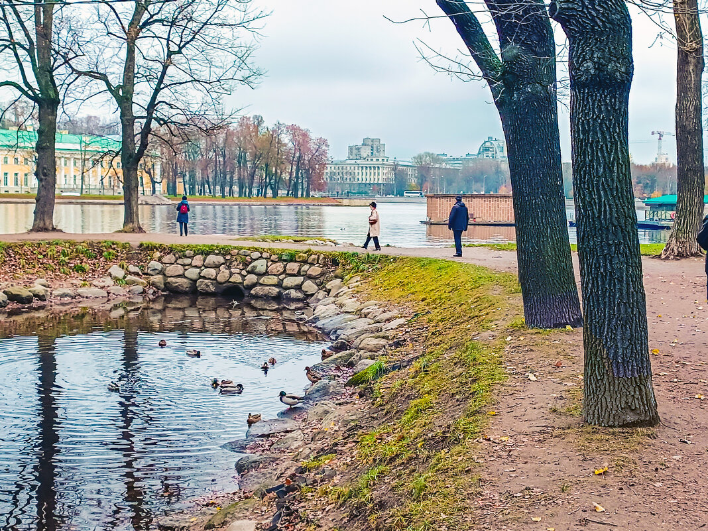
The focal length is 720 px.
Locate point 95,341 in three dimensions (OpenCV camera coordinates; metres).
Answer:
(-4.83, 1.41, 13.55)

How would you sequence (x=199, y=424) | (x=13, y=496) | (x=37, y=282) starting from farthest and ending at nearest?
(x=37, y=282), (x=199, y=424), (x=13, y=496)

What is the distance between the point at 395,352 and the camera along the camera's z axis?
10.4m

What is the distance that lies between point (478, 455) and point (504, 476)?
44cm

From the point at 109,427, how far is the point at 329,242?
52.4 ft

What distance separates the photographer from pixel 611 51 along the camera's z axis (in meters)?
5.11

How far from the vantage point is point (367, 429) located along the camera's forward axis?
7.28 meters

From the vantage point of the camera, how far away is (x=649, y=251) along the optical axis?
20234 mm

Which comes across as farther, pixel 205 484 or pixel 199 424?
pixel 199 424

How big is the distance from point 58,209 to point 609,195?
66.7m

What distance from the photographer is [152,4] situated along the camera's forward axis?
24.4 meters

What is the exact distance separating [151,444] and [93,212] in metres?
53.9

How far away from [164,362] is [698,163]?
43.8 feet

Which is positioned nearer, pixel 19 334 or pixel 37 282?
pixel 19 334

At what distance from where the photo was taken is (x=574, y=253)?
21016 mm

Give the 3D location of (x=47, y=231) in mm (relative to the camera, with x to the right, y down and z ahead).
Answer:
(-9937, -1117, 23484)

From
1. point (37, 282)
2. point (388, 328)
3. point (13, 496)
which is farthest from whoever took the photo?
point (37, 282)

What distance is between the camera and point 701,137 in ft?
57.2

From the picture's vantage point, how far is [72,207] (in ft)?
235

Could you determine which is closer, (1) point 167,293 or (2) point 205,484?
(2) point 205,484

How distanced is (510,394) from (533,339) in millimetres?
1883

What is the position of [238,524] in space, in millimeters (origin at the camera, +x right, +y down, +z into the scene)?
(-899, 2026, 5664)

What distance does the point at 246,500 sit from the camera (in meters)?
6.27
